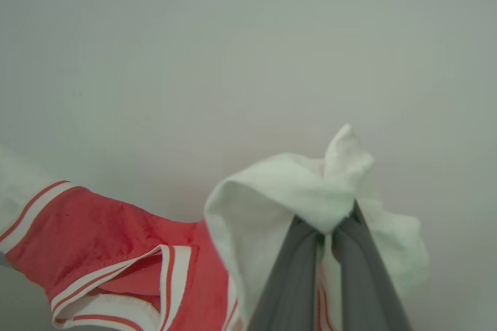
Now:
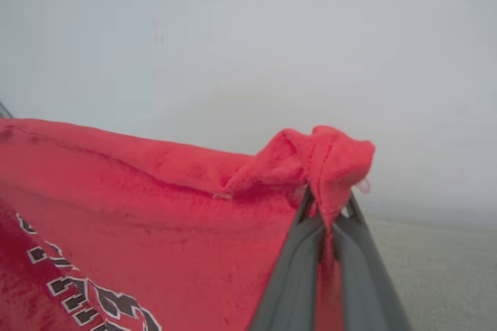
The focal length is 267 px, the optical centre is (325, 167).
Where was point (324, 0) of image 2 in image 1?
[302, 72]
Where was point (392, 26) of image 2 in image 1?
[409, 120]
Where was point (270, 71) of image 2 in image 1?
[220, 161]
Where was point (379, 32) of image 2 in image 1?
[386, 126]
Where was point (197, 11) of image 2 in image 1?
[118, 70]
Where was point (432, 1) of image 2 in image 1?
[478, 89]
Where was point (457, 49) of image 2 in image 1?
out of view
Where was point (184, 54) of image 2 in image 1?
[104, 125]
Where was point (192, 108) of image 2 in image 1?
[117, 193]
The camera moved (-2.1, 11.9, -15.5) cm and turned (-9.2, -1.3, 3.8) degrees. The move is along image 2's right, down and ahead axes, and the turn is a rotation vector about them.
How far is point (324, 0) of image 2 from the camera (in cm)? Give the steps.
Same point in image 1: (302, 72)
Lens distortion: small
Corrected for the turn = (302, 72) rotated by (9.2, 1.3, -3.8) degrees = (298, 22)
Parallax in x = 298 - 324 = -26 px
Pixels from centre = 298 - 325 = -27 px
Depth = (focal length * move right - pixels from centre * move ahead) / parallax = (267 * (-2.1) - (-27) * (-15.5)) / (-26) = (-560.7 - 418.5) / (-26) = -979.2 / (-26) = 37.7 cm
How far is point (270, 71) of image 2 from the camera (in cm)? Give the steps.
Same point in image 1: (220, 161)
Lens distortion: small
Corrected for the turn = (220, 161) rotated by (9.2, 1.3, -3.8) degrees = (224, 125)
Parallax in y = 125 - 71 = 54 px
Pixels from centre = 125 - 167 = -42 px
Depth = (focal length * move down - pixels from centre * move ahead) / parallax = (267 * 11.9 - (-42) * (-15.5)) / 54 = (3177.3 - 651) / 54 = 2526.3 / 54 = 46.8 cm
